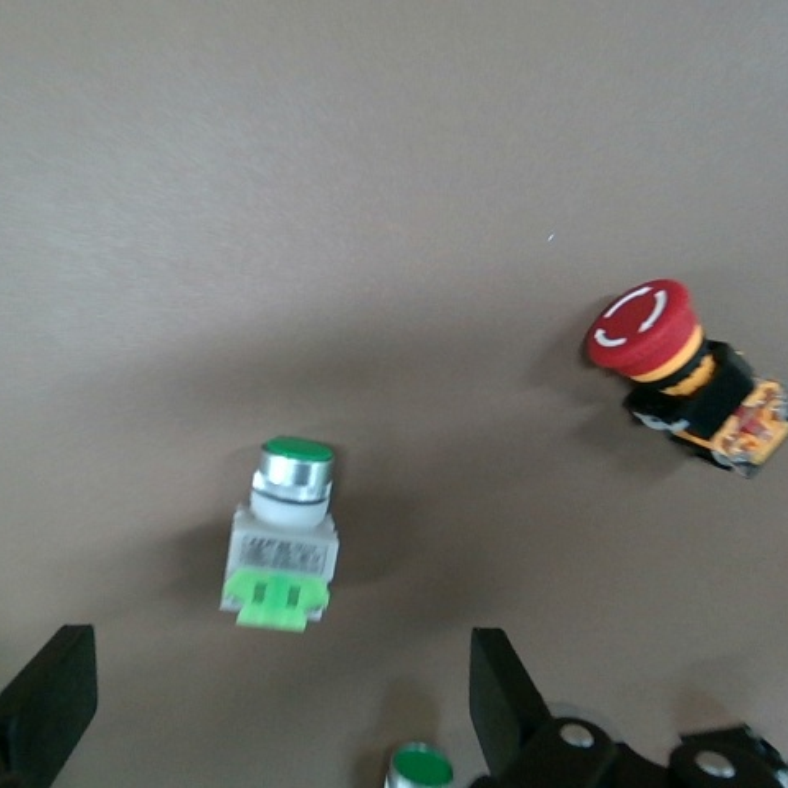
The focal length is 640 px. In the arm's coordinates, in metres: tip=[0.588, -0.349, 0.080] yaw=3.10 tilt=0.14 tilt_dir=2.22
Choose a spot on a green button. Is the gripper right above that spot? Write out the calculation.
Green button: pixel (283, 534)
Going straight down, the gripper lands at: (279, 545)
Offset right in the picture ≈ 0.002 m
Offset up in the picture ≈ 0.004 m
Picture right, in the arm's axes = (cos(yaw), sin(yaw)) = (cos(3.10), sin(3.10)) = (-0.999, 0.042)
Picture up, in the arm's axes = (-sin(yaw), cos(yaw)) = (-0.042, -0.999)
Move = offset right × picture right + offset up × picture up = 0.002 × (-0.999, 0.042) + 0.004 × (-0.042, -0.999) = (-0.002, -0.004) m
New position = tip + move = (0.588, -0.349) + (-0.002, -0.004) = (0.586, -0.353) m
Distance to move = √((-0.002)² + (-0.004)²) = 0.004 m
Lined up (within 0.02 m)? 0.004 < 0.02, so yes
